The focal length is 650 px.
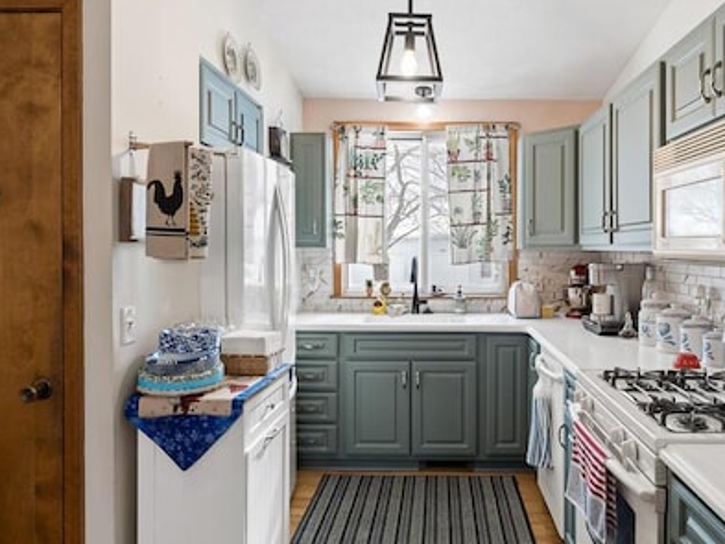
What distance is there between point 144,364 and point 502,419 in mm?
2302

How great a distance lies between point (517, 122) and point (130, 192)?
10.3 feet

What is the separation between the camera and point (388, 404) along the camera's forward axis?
3.88 m

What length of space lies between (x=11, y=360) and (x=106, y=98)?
2.79ft

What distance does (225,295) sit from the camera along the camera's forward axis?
254 centimetres

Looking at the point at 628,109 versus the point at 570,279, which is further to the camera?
the point at 570,279

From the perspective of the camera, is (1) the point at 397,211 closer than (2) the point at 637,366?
No

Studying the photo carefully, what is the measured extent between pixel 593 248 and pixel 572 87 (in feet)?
4.39

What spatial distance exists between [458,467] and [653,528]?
251 cm

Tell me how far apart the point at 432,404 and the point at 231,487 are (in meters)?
1.99

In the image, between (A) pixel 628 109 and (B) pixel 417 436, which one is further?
(B) pixel 417 436

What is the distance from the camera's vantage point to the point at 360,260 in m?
4.58

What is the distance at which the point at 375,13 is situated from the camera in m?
3.54

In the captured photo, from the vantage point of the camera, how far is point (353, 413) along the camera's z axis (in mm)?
3897

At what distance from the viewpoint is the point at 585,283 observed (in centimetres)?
419

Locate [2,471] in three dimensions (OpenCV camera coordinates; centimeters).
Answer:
(-110, 61, 211)

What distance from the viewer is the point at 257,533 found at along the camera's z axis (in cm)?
218

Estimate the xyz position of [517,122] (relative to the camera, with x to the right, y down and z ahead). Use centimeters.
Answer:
(110, -106, 452)

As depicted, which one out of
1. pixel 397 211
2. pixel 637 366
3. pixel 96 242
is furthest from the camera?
pixel 397 211

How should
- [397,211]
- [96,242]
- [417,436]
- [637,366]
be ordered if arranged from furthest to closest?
[397,211] → [417,436] → [637,366] → [96,242]

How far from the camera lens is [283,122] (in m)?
4.05

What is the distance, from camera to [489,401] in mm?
3808

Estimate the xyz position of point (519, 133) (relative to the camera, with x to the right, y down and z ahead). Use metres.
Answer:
(1.12, -0.98, 4.51)
